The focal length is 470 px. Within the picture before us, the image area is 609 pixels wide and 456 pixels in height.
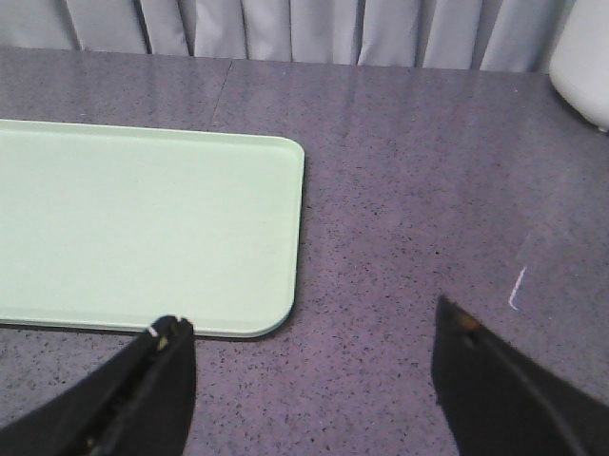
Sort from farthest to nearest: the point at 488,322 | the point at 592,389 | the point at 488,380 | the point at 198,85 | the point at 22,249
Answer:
the point at 198,85 → the point at 22,249 → the point at 488,322 → the point at 592,389 → the point at 488,380

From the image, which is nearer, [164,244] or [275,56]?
[164,244]

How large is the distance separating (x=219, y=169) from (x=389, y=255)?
0.654 feet

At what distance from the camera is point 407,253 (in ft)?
1.340

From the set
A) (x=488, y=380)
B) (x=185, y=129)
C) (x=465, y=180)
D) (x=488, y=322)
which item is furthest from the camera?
(x=185, y=129)

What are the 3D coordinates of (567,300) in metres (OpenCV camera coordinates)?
(0.211, 0.066, 0.374)

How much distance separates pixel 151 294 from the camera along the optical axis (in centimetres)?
36.1

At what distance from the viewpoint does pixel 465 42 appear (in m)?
0.684

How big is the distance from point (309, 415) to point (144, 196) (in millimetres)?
260

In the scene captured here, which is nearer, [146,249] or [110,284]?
[110,284]

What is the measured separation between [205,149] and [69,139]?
14.9 cm

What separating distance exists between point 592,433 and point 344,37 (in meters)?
0.689

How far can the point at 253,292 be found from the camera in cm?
36.5

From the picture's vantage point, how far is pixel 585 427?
0.065 metres

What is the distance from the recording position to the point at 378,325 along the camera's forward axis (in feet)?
1.146

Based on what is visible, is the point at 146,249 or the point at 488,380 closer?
the point at 488,380

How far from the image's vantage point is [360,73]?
69.1 centimetres

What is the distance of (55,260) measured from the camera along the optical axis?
380 millimetres

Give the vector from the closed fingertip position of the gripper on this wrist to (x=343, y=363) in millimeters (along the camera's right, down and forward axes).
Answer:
(26, 69, 207)

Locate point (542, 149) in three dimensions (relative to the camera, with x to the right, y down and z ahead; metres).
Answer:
(0.280, -0.078, 0.548)

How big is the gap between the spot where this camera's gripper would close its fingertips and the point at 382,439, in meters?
0.203

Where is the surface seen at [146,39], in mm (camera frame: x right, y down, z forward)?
(-237, -271, 720)

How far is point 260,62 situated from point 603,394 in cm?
59.3

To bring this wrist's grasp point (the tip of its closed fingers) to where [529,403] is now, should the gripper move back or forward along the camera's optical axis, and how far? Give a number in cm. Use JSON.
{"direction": "back", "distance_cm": 4.4}

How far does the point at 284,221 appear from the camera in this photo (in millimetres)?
430

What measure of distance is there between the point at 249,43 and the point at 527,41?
0.407 meters

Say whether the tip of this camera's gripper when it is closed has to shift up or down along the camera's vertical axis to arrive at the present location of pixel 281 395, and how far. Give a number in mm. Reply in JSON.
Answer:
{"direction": "down", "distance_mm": 84}
